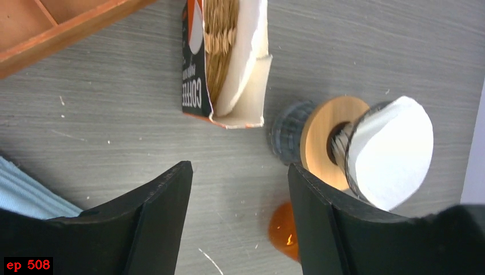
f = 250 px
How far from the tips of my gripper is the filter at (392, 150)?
Distance from the fingertips to the filter at (392, 150): 6.6 inches.

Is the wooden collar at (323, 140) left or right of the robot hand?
The lateral correction needed for the wooden collar at (323, 140) is to the right.

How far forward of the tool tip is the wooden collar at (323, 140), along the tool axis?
In the gripper's forward direction, the gap from the tips to the wooden collar at (323, 140) measures 4.2 inches.

